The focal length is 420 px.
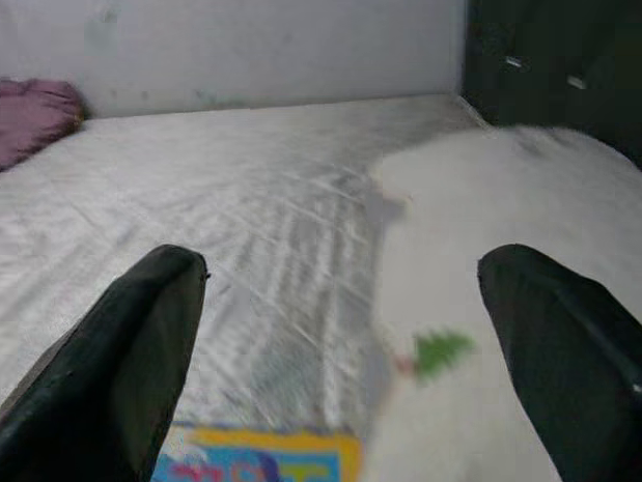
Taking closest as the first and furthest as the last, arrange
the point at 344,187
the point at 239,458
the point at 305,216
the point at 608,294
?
the point at 608,294, the point at 239,458, the point at 305,216, the point at 344,187

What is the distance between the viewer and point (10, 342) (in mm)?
518

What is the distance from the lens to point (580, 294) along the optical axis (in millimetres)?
74

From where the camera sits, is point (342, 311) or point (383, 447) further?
point (342, 311)

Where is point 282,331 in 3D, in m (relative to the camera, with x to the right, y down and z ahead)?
(-0.045, 0.106, 0.499)

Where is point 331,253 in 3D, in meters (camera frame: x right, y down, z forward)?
(0.015, 0.019, 0.632)

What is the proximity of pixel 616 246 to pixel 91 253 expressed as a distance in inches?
27.33

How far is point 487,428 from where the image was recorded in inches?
9.33

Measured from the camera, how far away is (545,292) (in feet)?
0.258

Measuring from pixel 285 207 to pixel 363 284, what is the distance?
258mm

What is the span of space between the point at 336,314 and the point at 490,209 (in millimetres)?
229

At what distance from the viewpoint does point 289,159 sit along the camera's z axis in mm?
965

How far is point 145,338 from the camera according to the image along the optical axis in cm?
6.8

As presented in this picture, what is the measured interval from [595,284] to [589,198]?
320 millimetres

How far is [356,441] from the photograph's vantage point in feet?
1.237

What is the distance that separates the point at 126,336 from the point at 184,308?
0.025 meters

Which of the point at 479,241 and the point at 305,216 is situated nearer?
the point at 479,241

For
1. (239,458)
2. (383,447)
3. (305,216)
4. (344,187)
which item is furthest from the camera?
(344,187)

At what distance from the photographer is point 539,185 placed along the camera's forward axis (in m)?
0.377

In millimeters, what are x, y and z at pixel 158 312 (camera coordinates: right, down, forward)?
(-28, 12, 73)

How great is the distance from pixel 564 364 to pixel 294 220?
2.160 ft

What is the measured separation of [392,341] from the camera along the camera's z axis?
0.330 m

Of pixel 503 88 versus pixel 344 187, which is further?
pixel 503 88
